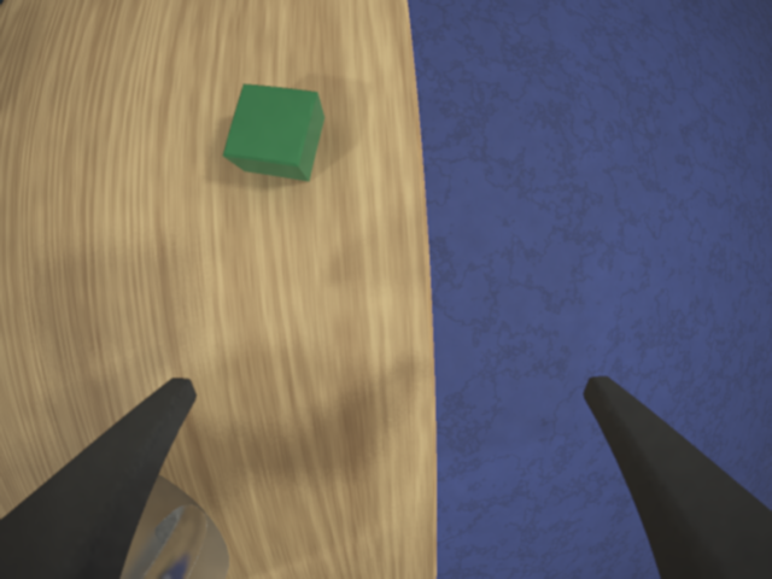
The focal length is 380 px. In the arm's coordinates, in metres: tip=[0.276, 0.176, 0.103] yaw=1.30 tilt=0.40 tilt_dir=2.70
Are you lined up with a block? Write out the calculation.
Block: at (275, 132)
Where the gripper would land: (379, 344)
Gap right in the picture ≈ -0.030 m
Gap up in the picture ≈ 0.065 m
Picture right, in the arm's axes = (cos(yaw), sin(yaw)) = (cos(1.30), sin(1.30)) = (0.267, 0.964)
Picture up, in the arm's axes = (-sin(yaw), cos(yaw)) = (-0.964, 0.267)
Move = gap right · picture right + gap up · picture up = -0.030 · (0.267, 0.964) + 0.065 · (-0.964, 0.267) = (-0.071, -0.012) m
Target = tip + move = (0.276, 0.176) + (-0.071, -0.012) = (0.205, 0.164) m
Distance to move = √((-0.071)² + (-0.012)²) = 0.072 m
Lined up (within 0.02 m)? 0.072 ≥ 0.02, so no
